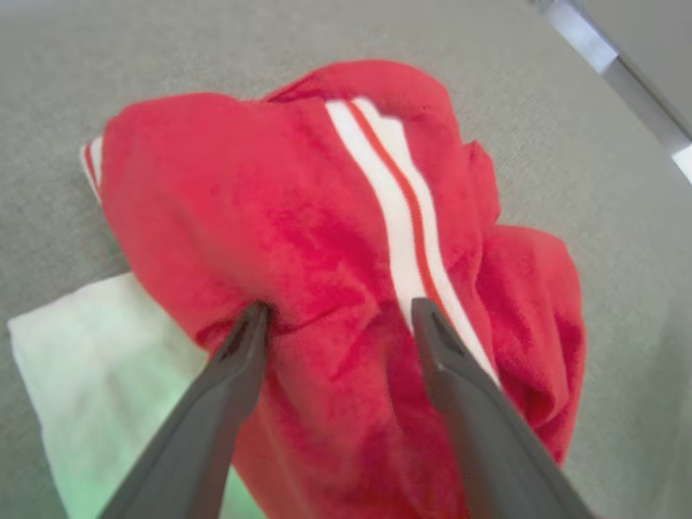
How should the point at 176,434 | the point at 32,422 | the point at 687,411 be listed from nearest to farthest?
1. the point at 176,434
2. the point at 32,422
3. the point at 687,411

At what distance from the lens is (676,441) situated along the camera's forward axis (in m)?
0.217

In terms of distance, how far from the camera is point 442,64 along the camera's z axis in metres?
0.259

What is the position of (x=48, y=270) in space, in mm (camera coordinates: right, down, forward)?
(-113, 4, 131)

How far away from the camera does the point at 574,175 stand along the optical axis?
26.4 cm

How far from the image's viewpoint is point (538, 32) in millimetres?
346

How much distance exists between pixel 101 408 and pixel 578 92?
1.371 feet

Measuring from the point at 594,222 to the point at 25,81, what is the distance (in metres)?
0.349

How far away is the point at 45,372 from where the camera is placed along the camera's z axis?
0.119 metres

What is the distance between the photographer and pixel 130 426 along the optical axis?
121 millimetres

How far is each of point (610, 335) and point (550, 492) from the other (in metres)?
0.213

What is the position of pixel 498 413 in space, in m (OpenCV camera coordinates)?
(0.028, 0.029, 0.067)

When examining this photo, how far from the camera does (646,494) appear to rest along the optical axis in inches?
7.66

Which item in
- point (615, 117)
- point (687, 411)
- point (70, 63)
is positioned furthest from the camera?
point (615, 117)

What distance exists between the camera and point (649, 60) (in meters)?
1.199

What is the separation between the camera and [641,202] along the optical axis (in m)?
0.288

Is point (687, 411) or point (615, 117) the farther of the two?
point (615, 117)

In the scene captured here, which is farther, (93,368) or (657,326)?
(657,326)

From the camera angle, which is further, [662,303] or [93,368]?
[662,303]

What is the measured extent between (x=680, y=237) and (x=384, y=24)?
0.307 meters

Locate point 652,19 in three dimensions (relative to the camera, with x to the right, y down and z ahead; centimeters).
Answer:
(102.0, -79.8, 109.1)

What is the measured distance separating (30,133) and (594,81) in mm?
455

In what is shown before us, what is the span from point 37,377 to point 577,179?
332 mm
